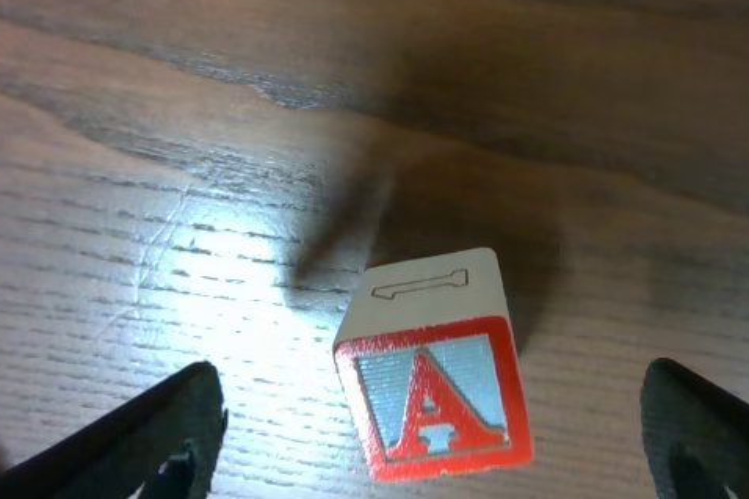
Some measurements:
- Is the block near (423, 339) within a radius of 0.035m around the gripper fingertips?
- yes
